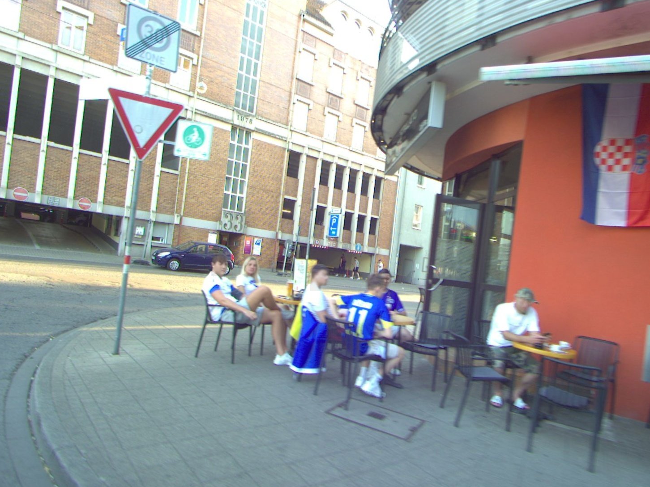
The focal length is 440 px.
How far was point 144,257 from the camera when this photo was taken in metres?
22.4

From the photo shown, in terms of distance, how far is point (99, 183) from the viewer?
23288mm

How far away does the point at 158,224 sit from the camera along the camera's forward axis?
2526 centimetres

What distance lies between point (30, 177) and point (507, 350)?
23.5 meters

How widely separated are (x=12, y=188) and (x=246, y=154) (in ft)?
40.0

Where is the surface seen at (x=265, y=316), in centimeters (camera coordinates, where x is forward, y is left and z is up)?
(555, 74, -89)

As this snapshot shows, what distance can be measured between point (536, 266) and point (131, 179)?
22.7 metres

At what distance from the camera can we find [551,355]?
4.12 m

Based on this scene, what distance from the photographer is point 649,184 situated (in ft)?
15.2

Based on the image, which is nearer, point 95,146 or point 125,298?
point 125,298

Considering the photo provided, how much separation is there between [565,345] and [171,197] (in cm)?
2416

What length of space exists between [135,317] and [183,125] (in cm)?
401

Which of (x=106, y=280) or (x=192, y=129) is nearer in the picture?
(x=192, y=129)

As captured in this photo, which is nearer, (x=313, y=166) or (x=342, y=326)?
(x=342, y=326)

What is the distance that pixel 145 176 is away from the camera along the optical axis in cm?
2462

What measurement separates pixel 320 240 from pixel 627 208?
27007 mm

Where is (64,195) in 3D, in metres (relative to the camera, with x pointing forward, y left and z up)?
(22.39, 12.82, 2.25)

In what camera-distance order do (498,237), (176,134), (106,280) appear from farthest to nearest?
(106,280) → (498,237) → (176,134)

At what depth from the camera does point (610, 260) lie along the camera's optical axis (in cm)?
499

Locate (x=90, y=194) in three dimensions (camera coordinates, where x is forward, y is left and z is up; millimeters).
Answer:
(23088, 11901, 2356)

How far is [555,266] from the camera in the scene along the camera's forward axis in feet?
17.8

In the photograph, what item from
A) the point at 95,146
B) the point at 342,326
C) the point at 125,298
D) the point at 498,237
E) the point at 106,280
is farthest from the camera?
the point at 95,146

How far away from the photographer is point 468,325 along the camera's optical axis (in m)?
6.87
